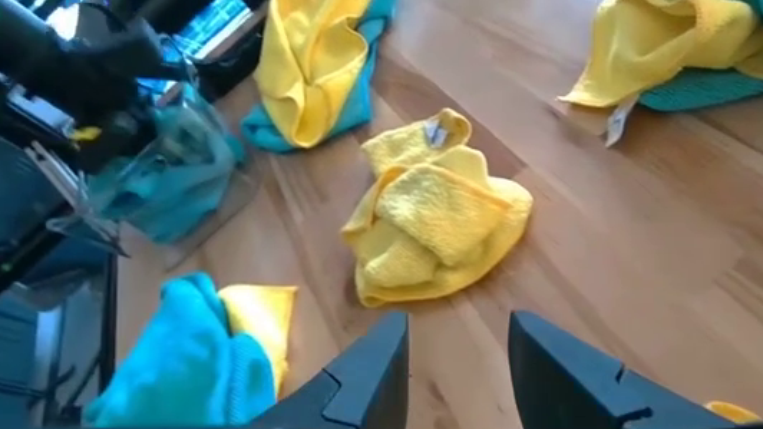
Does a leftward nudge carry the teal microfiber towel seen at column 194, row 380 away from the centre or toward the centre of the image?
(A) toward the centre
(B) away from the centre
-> B
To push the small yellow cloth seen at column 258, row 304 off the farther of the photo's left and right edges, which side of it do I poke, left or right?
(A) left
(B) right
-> A
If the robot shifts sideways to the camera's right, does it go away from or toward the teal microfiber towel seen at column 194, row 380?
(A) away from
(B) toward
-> A
